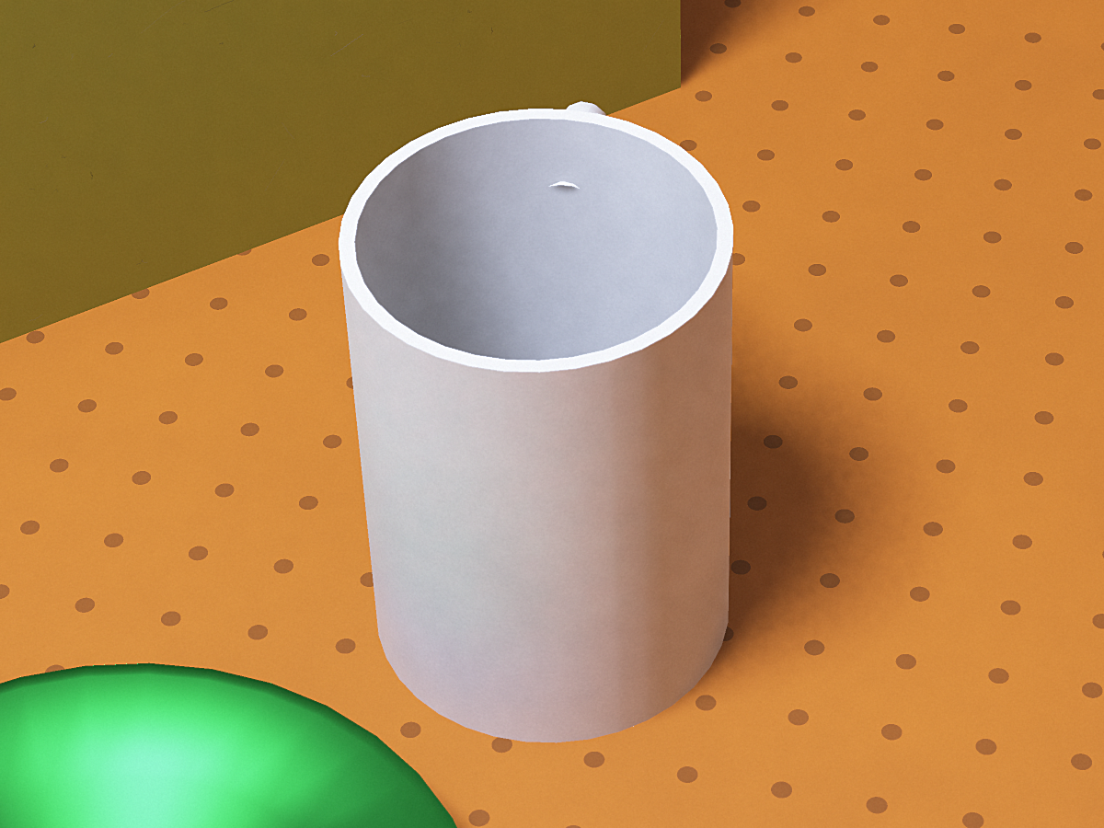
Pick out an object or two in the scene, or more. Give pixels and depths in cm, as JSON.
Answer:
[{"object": "mug", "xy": [553, 467], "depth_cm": 60.6}]

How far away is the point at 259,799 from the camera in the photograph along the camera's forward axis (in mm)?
641

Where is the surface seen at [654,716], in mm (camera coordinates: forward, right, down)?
(667, 21, 62)

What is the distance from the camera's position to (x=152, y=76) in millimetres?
725

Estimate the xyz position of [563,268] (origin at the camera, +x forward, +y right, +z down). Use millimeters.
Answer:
(667, 2, -30)

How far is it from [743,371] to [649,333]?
0.146 meters

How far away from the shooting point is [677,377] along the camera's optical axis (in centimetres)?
60.5

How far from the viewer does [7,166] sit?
72.1cm

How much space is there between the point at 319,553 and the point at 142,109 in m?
0.110

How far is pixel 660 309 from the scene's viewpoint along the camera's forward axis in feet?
2.173

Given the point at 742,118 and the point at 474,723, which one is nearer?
the point at 474,723

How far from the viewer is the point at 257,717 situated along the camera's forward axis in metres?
0.647

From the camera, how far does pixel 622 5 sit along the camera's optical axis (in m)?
0.783

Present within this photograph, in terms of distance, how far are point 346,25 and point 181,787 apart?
193 millimetres

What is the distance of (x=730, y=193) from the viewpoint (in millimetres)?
782

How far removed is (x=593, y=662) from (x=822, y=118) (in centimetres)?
20.5

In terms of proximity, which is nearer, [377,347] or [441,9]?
[377,347]
